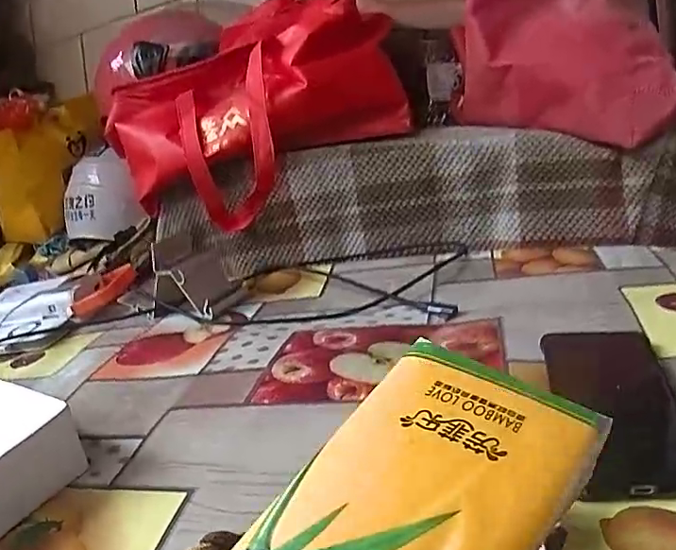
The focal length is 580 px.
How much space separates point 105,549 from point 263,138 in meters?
0.519

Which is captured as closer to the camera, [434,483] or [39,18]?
[434,483]

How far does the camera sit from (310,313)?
0.498 m

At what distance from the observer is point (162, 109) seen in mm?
751

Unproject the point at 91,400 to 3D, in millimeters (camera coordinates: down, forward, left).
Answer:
(84, 397, 183)

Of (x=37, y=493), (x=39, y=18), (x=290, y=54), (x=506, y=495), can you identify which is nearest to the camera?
(x=506, y=495)

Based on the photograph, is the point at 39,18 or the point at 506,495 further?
the point at 39,18

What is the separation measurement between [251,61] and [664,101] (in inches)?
18.54

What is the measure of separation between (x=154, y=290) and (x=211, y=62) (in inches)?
13.61

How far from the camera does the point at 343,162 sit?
0.707m

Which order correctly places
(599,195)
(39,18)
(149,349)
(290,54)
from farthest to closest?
(39,18) → (290,54) → (599,195) → (149,349)

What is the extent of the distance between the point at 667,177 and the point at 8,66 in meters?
1.207

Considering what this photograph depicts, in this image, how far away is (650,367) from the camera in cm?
31.0

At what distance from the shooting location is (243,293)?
56.3cm

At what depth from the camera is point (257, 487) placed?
267mm

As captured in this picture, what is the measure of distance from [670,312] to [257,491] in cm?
32.6

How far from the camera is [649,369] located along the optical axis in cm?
30.5

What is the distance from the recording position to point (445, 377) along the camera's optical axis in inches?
4.94

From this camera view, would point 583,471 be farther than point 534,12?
No

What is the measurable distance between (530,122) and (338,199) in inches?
9.76

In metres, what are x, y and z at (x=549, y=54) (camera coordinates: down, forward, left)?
(-0.258, 0.592, -0.226)

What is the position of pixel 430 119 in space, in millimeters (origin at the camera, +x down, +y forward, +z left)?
(-226, 808, -126)

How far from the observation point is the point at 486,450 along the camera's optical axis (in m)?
0.107
